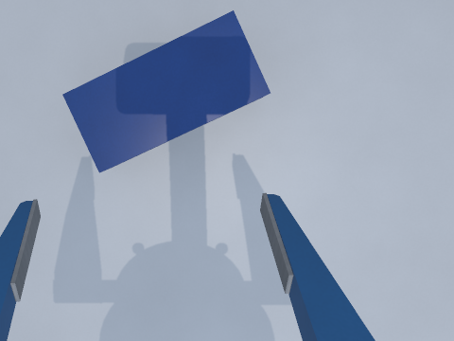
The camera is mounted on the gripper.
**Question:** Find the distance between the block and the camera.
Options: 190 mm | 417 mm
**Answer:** 190 mm

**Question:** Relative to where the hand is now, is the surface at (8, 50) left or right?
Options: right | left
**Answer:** left

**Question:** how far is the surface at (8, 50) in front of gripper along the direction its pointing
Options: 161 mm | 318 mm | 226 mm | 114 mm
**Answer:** 114 mm

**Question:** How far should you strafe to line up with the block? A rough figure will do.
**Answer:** Right by 8 mm

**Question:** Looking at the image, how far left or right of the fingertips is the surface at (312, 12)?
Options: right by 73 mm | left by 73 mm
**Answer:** right by 73 mm

